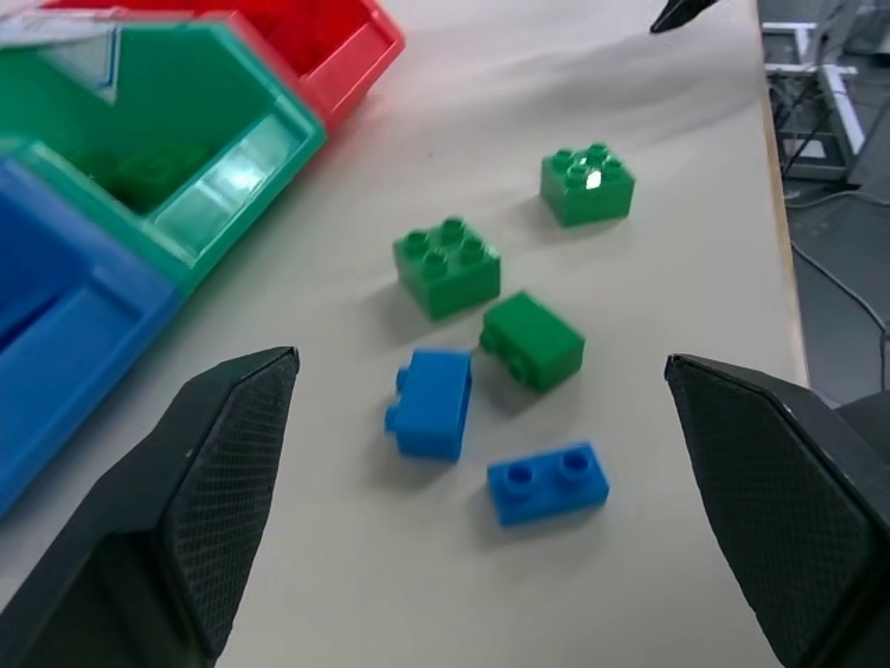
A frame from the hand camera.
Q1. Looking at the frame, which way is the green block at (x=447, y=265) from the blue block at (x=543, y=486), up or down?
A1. Up.

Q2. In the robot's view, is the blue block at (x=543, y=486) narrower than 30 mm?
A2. Yes.

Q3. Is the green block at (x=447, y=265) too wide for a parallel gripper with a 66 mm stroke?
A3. No.

